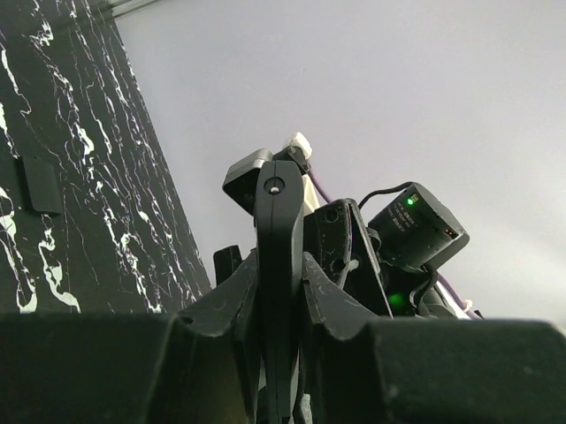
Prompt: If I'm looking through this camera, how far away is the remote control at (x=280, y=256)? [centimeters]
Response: It's 8.8 centimeters away.

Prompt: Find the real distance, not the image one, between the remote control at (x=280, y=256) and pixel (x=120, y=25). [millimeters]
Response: Straight line: 861 millimeters.

